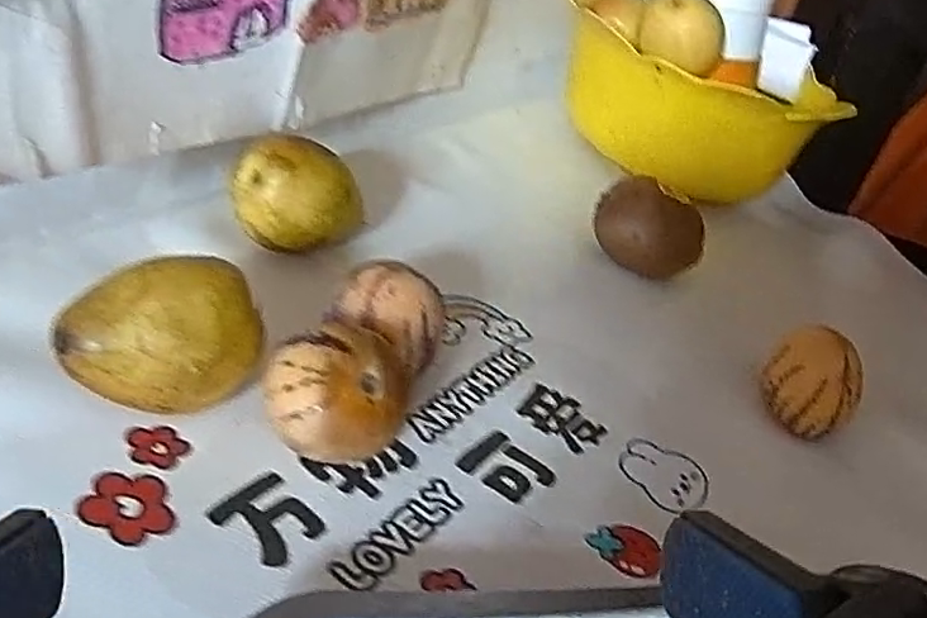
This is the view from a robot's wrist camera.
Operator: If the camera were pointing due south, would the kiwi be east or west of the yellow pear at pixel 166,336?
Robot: West.
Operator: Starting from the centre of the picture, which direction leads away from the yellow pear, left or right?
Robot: Right.
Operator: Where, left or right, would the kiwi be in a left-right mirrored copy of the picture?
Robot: Left.
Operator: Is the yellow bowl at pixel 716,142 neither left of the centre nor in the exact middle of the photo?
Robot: Yes.
